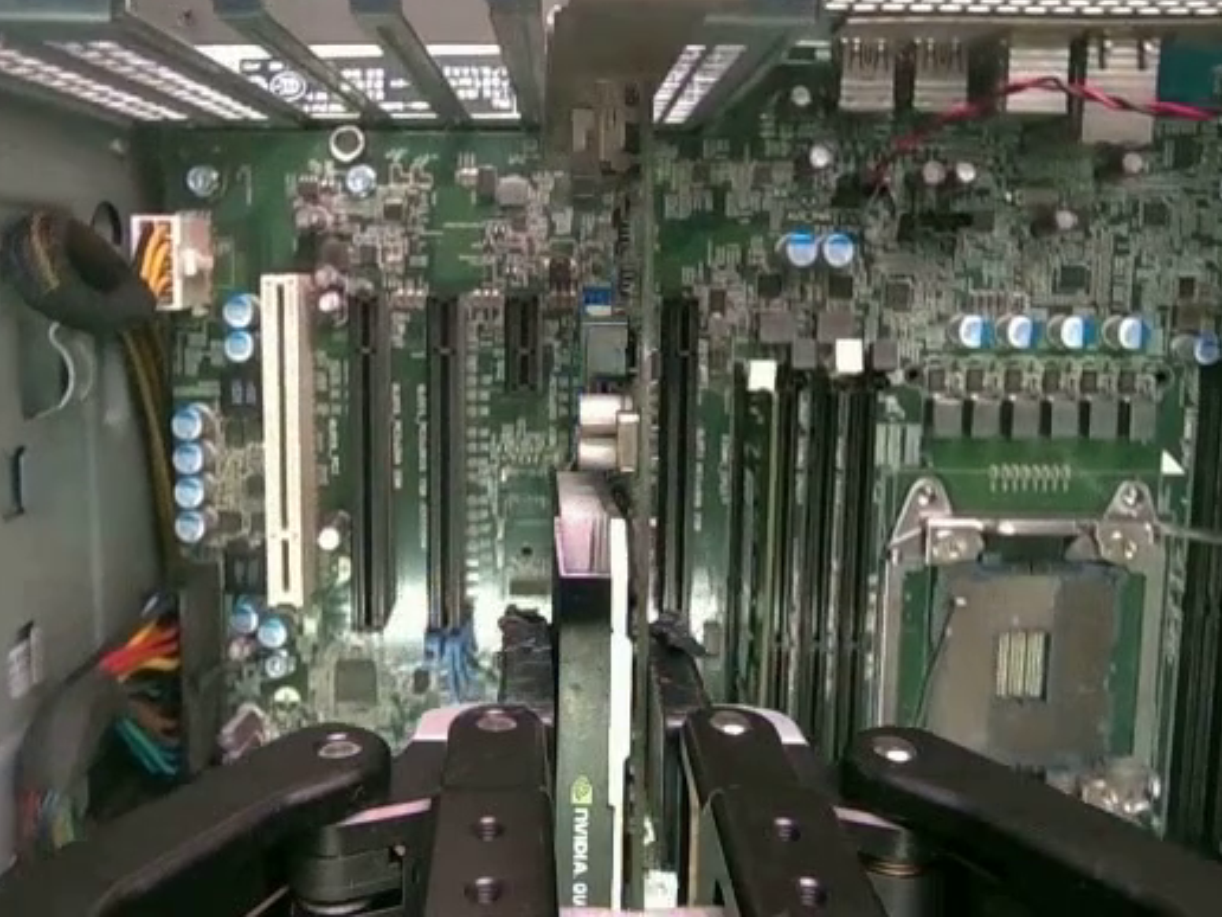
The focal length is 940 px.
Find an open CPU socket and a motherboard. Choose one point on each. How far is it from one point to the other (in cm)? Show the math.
Open CPU socket: at (1017, 645), depth ≈ 25.2 cm
Motherboard: at (981, 375), depth ≈ 24.5 cm
Difference in the image plane ≈ 7.5 cm
Depth difference = 25.2 - 24.5 = 0.7 cm
Straight-line distance = √(difference in the image plane² + depth difference²) = √(7.5² + 0.7²) = 7.5 cm
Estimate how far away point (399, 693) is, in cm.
25.6
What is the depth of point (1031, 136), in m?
0.239
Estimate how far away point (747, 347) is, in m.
0.246
